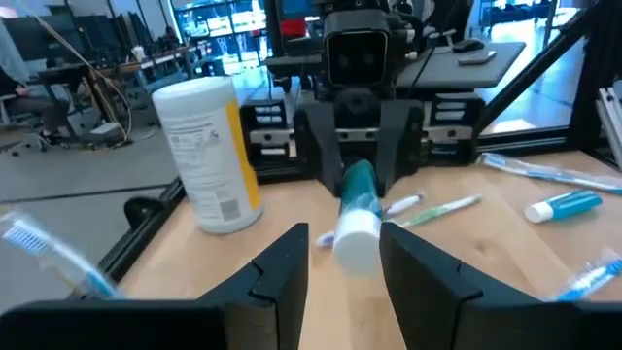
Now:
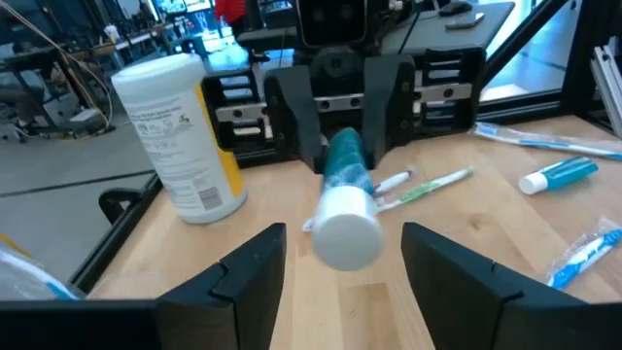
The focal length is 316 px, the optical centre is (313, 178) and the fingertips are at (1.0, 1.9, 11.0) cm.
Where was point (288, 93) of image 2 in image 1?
[314, 125]
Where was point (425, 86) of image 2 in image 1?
[431, 126]
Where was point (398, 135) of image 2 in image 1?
[407, 167]
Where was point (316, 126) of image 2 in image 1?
[336, 154]
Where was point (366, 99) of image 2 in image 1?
[380, 134]
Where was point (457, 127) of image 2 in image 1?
[459, 162]
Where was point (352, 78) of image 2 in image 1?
[369, 114]
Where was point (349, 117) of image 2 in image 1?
[364, 147]
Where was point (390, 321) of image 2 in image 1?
[396, 333]
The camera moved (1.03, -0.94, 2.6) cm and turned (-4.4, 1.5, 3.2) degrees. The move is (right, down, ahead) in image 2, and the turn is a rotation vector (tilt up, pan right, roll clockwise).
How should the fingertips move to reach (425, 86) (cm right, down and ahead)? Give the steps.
Match in image 1: (431, 126)
Lens distortion: small
With the camera's turn undone = (431, 126) rotated by (4.4, -1.5, -3.2) degrees = (420, 95)
Disparity in y = 95 - 86 = 9 px, too small to triangulate
Estimated depth: about 20.4 cm
Right of the camera = (x - centre x) * depth / focal length = (425 - 313) * 20.4 / 316 = 7.2 cm
Down from the camera = (y - centre y) * depth / focal length = (86 - 178) * 20.4 / 316 = -5.9 cm
Offset = (right, down, depth) - fingertips = (7.2, -5.9, 20.4) - (1.0, 1.9, 11.0) = (6.2, -7.8, 9.4) cm
Would the fingertips close on that exact spot? no
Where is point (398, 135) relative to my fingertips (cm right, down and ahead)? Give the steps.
Match in image 1: (407, 167)
Lens distortion: small
With the camera's turn undone = (407, 167) rotated by (4.4, -1.5, -3.2) degrees = (397, 138)
Disparity in y = 138 - 135 = 3 px, too small to triangulate
Estimated depth: about 20.4 cm
Right of the camera = (x - centre x) * depth / focal length = (398 - 313) * 20.4 / 316 = 5.5 cm
Down from the camera = (y - centre y) * depth / focal length = (135 - 178) * 20.4 / 316 = -2.8 cm
Offset = (right, down, depth) - fingertips = (5.5, -2.8, 20.4) - (1.0, 1.9, 11.0) = (4.5, -4.7, 9.4) cm
Would the fingertips close on that exact spot? no
